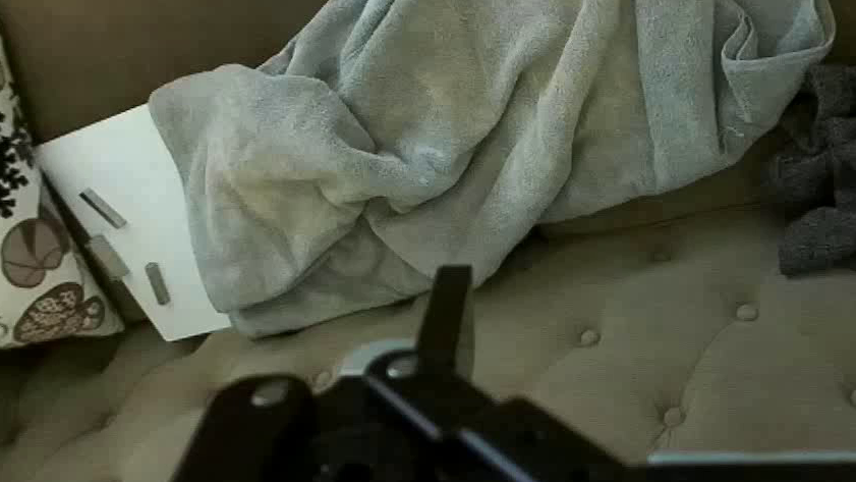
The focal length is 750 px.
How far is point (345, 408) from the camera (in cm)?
11.4
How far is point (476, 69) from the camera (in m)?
0.776
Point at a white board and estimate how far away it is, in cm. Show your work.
Pixel: (153, 206)
Edge pixels: (89, 125), (191, 337)
Size in the image = sqrt((191 - 89)^2 + (337 - 125)^2) = 235 px
Actual size ≈ 29.8 cm
Distance from the camera = focal length * actual size / size in the image = 750 * 29.8 / 235 = 95.1 cm
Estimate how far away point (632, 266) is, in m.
0.801
